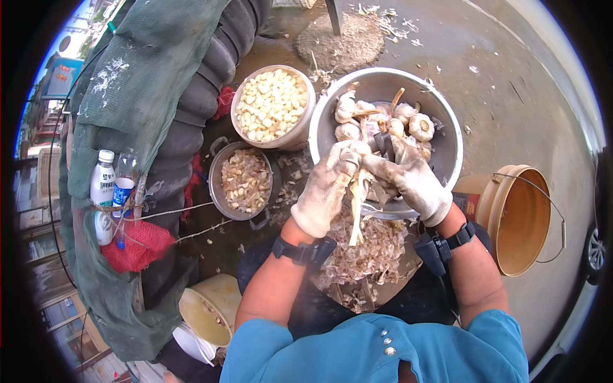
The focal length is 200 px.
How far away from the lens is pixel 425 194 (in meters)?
0.224

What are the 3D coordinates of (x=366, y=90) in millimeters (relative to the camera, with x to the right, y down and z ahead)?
(125, -245, 397)

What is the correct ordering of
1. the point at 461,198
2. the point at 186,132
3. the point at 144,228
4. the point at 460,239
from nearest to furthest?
the point at 460,239, the point at 144,228, the point at 186,132, the point at 461,198

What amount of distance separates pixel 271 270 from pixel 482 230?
1.325ft

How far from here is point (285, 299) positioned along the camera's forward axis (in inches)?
11.19

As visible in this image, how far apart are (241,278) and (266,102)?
47.2 centimetres

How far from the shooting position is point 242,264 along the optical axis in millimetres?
347

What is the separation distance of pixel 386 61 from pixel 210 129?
0.885m

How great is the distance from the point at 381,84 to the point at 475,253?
38.8cm

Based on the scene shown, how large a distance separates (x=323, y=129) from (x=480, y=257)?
38.0 centimetres

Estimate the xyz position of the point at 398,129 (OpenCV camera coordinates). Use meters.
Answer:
(0.179, -0.138, 0.365)

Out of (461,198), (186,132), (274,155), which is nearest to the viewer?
(186,132)

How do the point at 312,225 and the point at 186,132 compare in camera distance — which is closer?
the point at 312,225

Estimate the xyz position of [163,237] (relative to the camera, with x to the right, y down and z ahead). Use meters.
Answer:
(-0.339, 0.095, 0.342)

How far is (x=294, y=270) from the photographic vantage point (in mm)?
286

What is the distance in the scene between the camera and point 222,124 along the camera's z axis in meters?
0.839

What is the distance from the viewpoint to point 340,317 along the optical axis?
1.289 feet

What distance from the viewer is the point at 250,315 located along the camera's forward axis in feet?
0.865

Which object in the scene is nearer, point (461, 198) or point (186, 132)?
point (186, 132)

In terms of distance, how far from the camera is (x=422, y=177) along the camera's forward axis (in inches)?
8.87

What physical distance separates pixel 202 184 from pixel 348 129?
80.5cm

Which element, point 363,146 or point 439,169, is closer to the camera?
point 363,146

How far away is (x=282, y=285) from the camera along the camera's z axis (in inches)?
10.90
